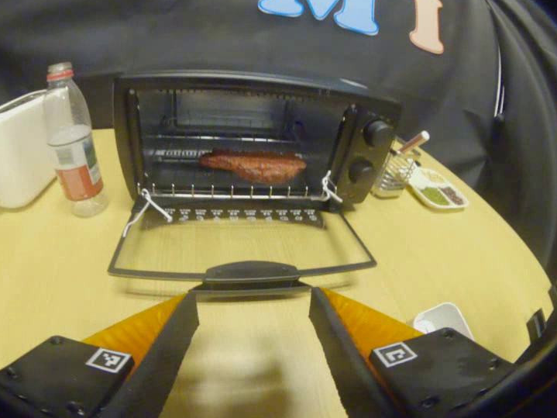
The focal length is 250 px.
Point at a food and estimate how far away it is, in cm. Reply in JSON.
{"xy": [253, 165], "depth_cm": 31.2}
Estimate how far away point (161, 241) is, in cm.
29.5
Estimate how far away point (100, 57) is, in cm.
45.0
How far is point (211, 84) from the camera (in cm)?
23.4
